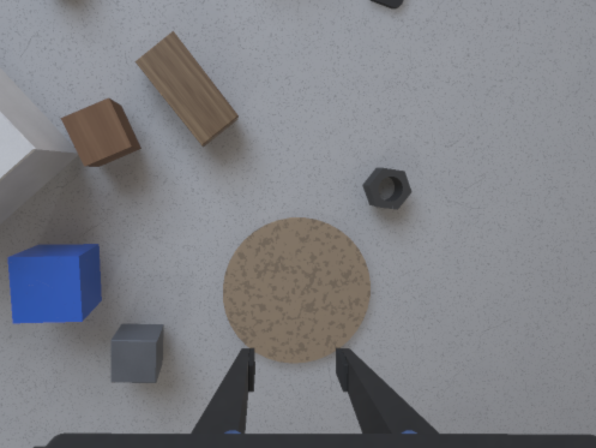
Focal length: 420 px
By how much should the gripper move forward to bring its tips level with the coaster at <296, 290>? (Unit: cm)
about 13.2 cm
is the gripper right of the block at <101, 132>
yes
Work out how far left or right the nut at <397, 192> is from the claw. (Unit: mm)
77 mm to the right
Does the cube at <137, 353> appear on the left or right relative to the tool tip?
left
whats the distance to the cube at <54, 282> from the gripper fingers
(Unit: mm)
about 156 mm
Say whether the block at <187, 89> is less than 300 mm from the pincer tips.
yes
